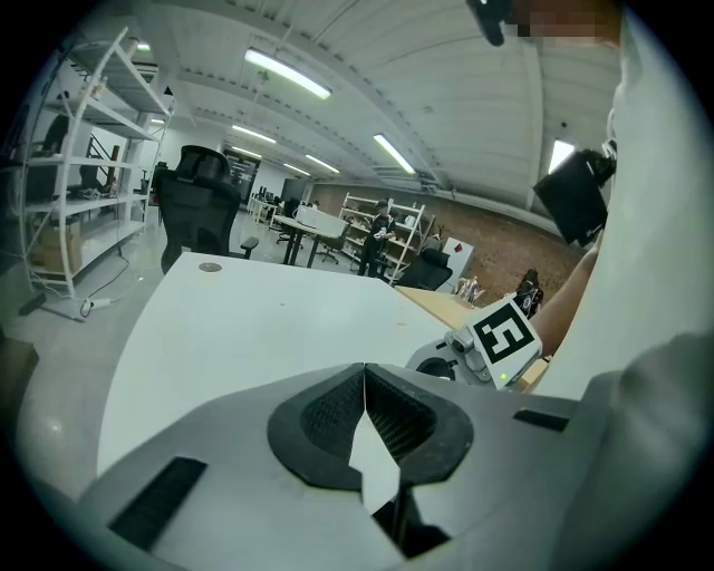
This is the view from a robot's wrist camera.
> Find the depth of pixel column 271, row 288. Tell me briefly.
Estimated at 1.3 ft.
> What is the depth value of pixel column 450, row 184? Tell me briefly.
Somewhere near 11.2 ft.
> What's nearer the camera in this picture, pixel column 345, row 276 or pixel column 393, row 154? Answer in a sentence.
Pixel column 345, row 276 sits closer.
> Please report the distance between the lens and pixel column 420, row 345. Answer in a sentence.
That's 1.3 ft.
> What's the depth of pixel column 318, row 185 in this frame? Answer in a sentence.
That's 19.3 ft.
